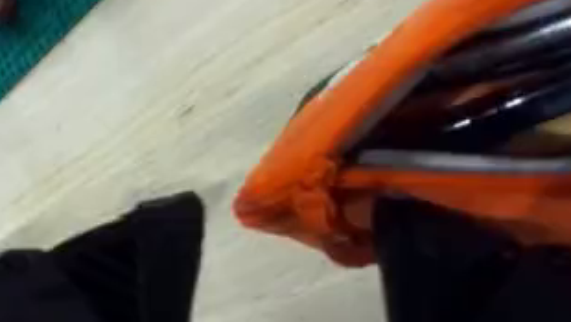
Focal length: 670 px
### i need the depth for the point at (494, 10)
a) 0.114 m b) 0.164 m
b)

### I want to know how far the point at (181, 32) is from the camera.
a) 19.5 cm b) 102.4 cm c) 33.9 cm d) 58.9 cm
c)

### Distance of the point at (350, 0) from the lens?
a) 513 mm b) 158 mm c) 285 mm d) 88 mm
c)

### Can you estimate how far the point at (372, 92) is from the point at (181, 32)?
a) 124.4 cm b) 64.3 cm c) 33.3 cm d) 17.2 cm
d)

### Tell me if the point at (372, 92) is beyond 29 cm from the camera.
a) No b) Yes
a)

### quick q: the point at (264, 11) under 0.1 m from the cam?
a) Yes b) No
b)

